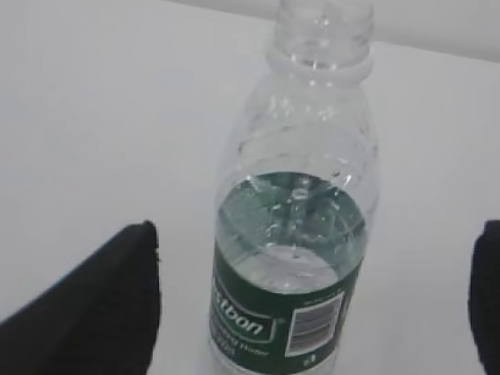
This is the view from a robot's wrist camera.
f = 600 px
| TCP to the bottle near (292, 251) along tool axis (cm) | 6.4 |
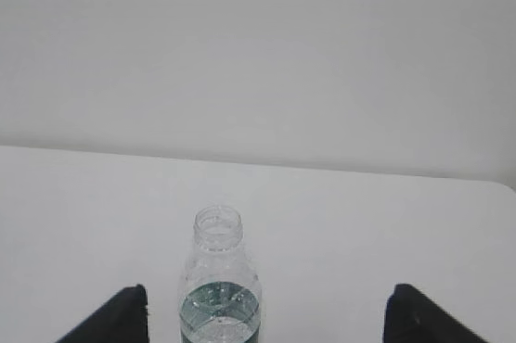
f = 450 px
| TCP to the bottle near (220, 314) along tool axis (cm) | 14.3 |
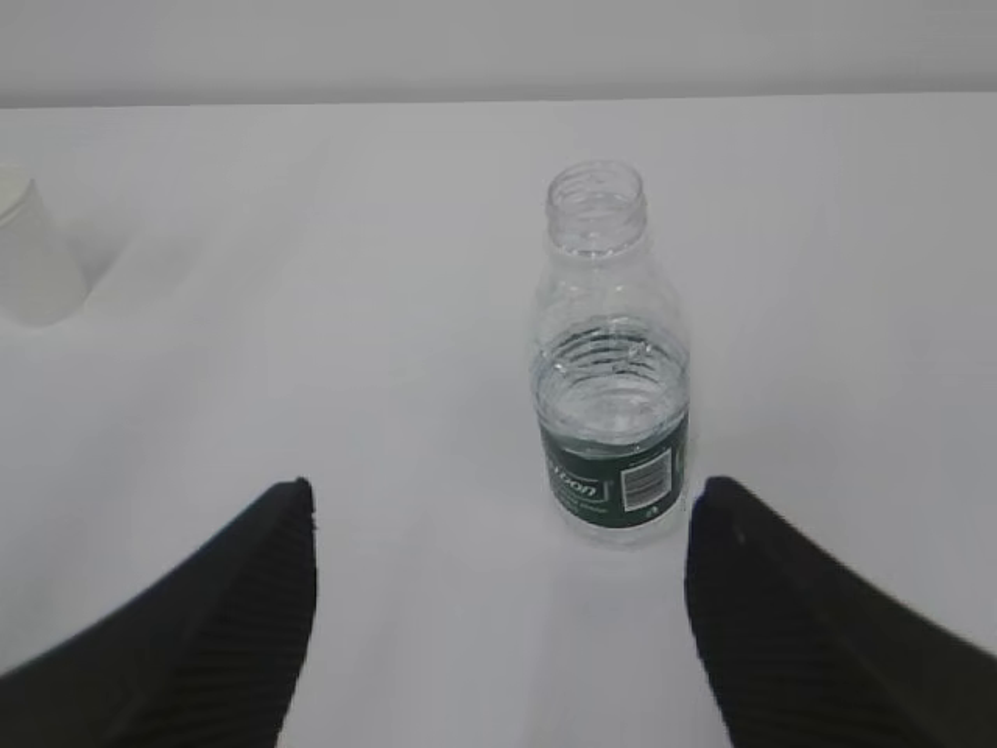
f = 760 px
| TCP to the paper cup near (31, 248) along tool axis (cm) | 34.2 |
